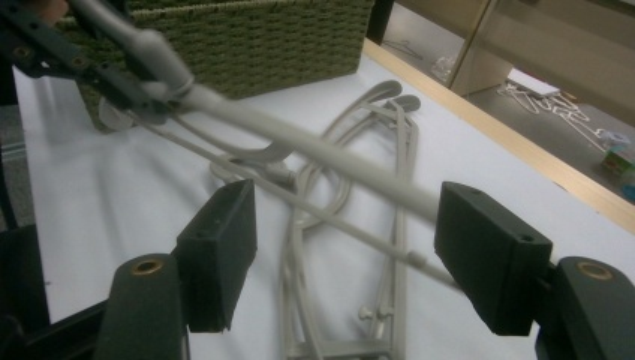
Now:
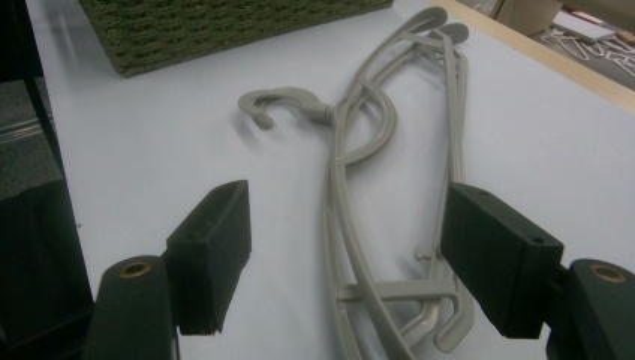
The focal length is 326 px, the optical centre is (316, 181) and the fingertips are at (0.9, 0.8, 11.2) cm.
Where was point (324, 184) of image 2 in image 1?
[282, 248]
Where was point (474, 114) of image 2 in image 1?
[420, 179]
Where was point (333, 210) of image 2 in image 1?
[289, 272]
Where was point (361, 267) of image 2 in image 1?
[308, 327]
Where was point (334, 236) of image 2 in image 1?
[289, 297]
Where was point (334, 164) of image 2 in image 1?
[293, 228]
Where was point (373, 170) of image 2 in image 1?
[328, 232]
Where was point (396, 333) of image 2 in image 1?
out of view
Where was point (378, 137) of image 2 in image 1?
[335, 200]
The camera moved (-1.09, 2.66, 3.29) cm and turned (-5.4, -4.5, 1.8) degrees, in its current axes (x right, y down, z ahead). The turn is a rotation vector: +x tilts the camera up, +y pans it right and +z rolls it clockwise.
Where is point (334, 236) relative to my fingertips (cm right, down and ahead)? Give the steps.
Same point in image 1: (289, 297)
Lens distortion: small
With the camera's turn undone = (289, 297) rotated by (5.4, 4.5, -1.8) degrees = (318, 263)
Disparity in y = 263 - 236 = 27 px
Pixels from centre = 263 - 181 = 82 px
Depth = (focal length * move down - pixels from centre * move ahead) / disparity = (326 * 2.66 - 82 * 3.29) / 27 = (867.16 - 269.78) / 27 = 597.38 / 27 = 22.1 cm
Right of the camera = (x - centre x) * depth / focal length = (334 - 316) * 22.1 / 326 = 1.2 cm
Down from the camera = (y - centre y) * depth / focal length = (236 - 181) * 22.1 / 326 = 3.7 cm
Offset = (right, down, depth) - fingertips = (1.2, 3.7, 22.1) - (0.9, 0.8, 11.2) = (0.3, 2.9, 10.9) cm
Between the fingers? no
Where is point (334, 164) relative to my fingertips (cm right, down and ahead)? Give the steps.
Same point in image 1: (293, 228)
Lens distortion: small
With the camera's turn undone = (293, 228) rotated by (5.4, 4.5, -1.8) degrees = (320, 197)
Disparity in y = 197 - 164 = 33 px
Pixels from centre = 197 - 181 = 16 px
Depth = (focal length * move down - pixels from centre * move ahead) / disparity = (326 * 2.66 - 16 * 3.29) / 33 = (867.16 - 52.64) / 33 = 814.52 / 33 = 24.7 cm
Right of the camera = (x - centre x) * depth / focal length = (334 - 316) * 24.7 / 326 = 1.4 cm
Down from the camera = (y - centre y) * depth / focal length = (164 - 181) * 24.7 / 326 = -1.3 cm
Offset = (right, down, depth) - fingertips = (1.4, -1.3, 24.7) - (0.9, 0.8, 11.2) = (0.5, -2.1, 13.5) cm
Between the fingers? no
